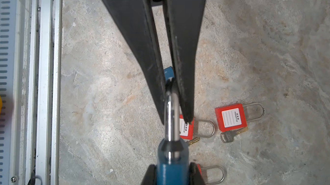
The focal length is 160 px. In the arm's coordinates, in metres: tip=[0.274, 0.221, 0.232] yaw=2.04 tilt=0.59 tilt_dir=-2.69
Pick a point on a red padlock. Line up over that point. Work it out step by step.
Red padlock: pixel (230, 117)
Where the gripper would land: (165, 123)
Gap right in the picture ≈ 0.116 m
Gap up in the picture ≈ 0.011 m
Picture right, in the arm's axes = (cos(yaw), sin(yaw)) = (cos(2.04), sin(2.04)) = (-0.452, 0.892)
Picture up, in the arm's axes = (-sin(yaw), cos(yaw)) = (-0.892, -0.452)
Move = gap right × picture right + gap up × picture up = 0.116 × (-0.452, 0.892) + 0.011 × (-0.892, -0.452) = (-0.062, 0.099) m
Target = tip + move = (0.274, 0.221) + (-0.062, 0.099) = (0.212, 0.320) m
Length of the move = √((-0.062)² + 0.099²) = 0.117 m
Lined up already (within 0.02 m)? 0.117 ≥ 0.02, so no
